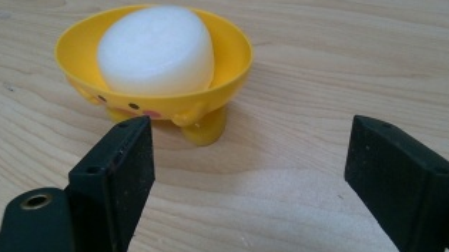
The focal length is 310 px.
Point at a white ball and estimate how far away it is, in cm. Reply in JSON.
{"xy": [154, 50], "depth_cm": 16.3}
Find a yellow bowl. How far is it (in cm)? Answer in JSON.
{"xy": [194, 110], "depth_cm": 16.2}
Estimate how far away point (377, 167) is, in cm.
8.7
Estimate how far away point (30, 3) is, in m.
0.343
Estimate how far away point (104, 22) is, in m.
0.208
